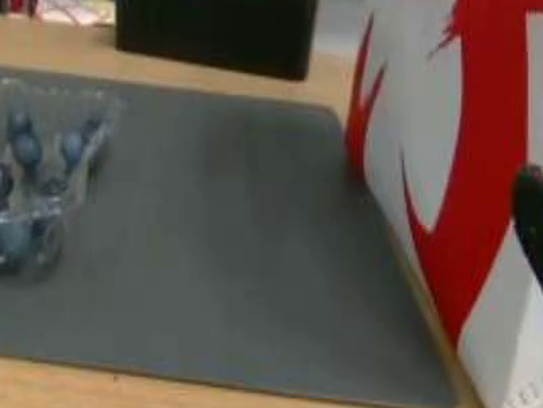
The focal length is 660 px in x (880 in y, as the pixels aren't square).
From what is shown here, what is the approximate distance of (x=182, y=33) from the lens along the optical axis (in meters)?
0.738

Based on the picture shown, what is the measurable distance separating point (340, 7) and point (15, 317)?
104.78 inches

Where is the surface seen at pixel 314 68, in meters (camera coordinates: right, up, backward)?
(0.049, 0.122, -0.800)

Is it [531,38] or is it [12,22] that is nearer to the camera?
[531,38]

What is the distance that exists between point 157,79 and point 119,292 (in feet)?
1.222

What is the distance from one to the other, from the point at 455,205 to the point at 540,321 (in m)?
0.066

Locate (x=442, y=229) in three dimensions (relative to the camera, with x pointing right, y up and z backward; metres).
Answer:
(0.079, -0.009, -0.326)

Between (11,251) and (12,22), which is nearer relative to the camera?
(11,251)

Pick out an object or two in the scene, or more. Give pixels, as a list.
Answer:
- container (23, 182)

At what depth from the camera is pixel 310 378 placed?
0.946 feet

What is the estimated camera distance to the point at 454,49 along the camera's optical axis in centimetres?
31.4

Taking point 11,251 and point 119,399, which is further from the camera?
point 11,251

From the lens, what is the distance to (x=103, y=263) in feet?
1.146

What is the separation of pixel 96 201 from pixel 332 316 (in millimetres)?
167

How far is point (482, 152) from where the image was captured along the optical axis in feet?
0.963

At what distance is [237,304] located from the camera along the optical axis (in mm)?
333

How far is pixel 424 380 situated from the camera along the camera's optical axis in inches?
11.74

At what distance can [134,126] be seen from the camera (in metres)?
0.534
